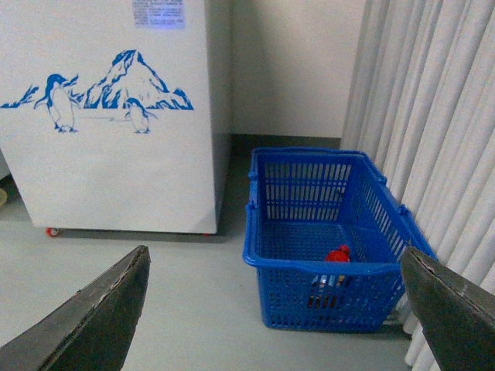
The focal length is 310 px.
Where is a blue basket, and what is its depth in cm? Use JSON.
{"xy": [294, 305], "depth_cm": 63.9}
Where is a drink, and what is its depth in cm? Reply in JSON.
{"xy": [338, 253], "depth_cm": 79.9}
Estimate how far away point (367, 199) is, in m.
0.80
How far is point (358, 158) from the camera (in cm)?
85.4
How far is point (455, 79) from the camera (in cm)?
48.6
